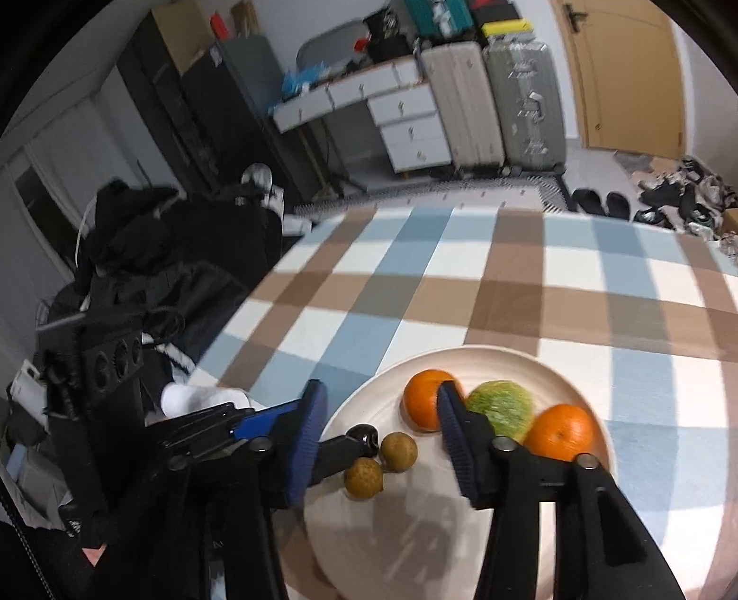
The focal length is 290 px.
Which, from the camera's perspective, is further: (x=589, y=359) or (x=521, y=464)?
(x=589, y=359)

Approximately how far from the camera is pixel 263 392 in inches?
11.44

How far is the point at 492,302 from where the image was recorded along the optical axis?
26.7 centimetres

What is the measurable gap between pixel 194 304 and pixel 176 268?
100 mm

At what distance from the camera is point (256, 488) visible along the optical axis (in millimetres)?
59

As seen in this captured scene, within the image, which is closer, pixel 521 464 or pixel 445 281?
pixel 521 464

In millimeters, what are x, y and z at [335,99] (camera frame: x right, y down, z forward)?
(-221, -1246, 1481)

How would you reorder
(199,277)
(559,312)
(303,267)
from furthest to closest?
(199,277) > (303,267) > (559,312)

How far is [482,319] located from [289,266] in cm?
32.6

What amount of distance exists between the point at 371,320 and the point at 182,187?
3.065 m

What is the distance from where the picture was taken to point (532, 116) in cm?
113.4

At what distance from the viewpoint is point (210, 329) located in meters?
0.588

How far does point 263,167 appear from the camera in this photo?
0.999 m

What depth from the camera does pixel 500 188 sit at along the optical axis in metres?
1.390

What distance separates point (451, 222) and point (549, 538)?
382 millimetres

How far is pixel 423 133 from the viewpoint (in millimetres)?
1495

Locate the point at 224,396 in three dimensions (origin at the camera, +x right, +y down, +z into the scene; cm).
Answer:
(-14.5, 9.3, 25.1)

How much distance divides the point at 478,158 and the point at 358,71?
0.881 m

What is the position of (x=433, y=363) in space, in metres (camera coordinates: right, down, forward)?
(0.050, 0.049, 0.218)

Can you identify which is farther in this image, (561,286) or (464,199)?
(464,199)

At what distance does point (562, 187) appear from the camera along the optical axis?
1.206 m

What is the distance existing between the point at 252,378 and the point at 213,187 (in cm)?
266.1

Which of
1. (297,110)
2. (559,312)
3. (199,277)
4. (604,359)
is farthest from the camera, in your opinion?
(297,110)
